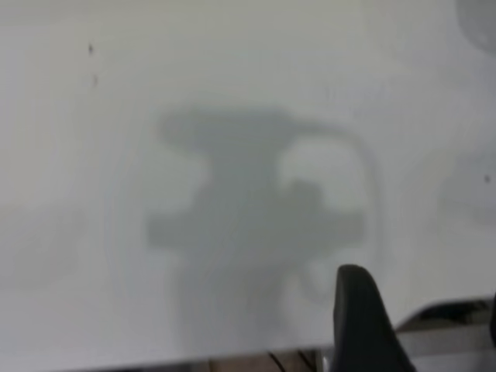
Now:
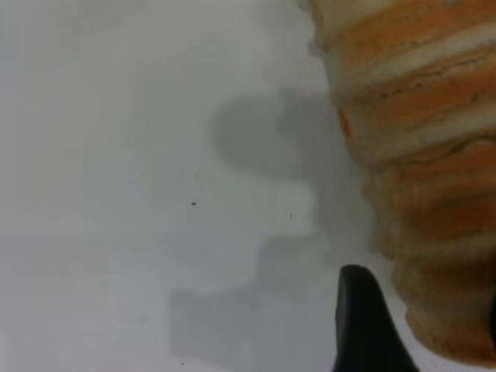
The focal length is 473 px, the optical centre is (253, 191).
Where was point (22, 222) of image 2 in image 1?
out of view
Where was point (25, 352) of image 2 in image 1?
out of view
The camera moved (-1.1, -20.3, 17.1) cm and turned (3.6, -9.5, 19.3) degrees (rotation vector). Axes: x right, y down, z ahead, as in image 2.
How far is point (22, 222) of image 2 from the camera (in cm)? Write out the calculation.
In image 1: out of view, so can't triangulate
Estimated depth ≈ 19.4 cm
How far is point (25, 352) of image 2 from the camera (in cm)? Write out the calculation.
In image 1: out of view, so can't triangulate
Estimated depth ≈ 19.7 cm
